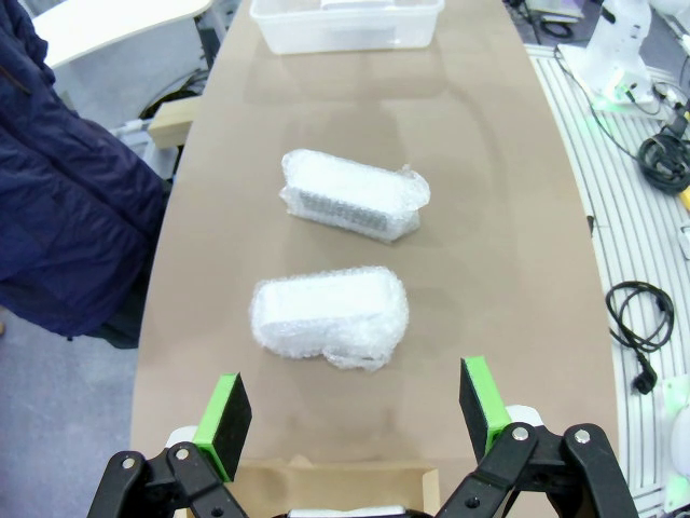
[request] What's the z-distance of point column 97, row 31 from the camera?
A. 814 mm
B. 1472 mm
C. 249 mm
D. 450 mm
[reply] A.
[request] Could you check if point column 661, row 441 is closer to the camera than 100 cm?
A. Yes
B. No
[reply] A.
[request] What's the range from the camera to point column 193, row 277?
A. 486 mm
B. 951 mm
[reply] A.
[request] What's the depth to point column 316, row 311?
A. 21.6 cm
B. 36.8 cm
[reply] B.
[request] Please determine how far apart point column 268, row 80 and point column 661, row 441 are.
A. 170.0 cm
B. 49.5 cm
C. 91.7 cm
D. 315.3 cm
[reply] C.
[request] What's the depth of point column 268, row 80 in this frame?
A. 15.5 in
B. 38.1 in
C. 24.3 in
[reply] C.
